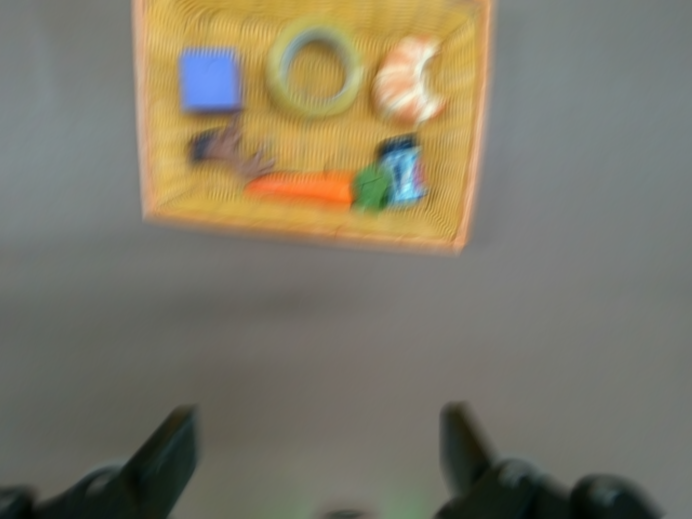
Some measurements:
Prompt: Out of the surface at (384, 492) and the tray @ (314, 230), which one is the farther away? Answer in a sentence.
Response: Of the surface at (384, 492) and the tray @ (314, 230), the more remote from the camera is the surface at (384, 492).

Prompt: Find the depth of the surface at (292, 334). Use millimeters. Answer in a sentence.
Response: The estimated depth of the surface at (292, 334) from the camera is 601 millimetres.

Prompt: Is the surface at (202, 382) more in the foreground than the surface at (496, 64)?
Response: Nope.

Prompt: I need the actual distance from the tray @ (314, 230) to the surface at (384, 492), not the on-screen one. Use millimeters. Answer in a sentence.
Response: The Euclidean distance from the tray @ (314, 230) to the surface at (384, 492) measures 438 millimetres.

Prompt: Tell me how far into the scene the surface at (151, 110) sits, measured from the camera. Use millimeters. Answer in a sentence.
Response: From the lens, the surface at (151, 110) is about 480 millimetres away.

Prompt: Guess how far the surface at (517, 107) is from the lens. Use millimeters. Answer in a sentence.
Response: The camera is separated from the surface at (517, 107) by 538 millimetres.

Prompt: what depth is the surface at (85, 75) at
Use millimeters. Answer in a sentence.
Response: Along the camera's viewing axis, the surface at (85, 75) is 531 millimetres out.

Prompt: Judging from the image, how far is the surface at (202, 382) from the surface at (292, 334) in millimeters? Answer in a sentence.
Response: distance from the surface at (202, 382) to the surface at (292, 334) is roughly 154 millimetres

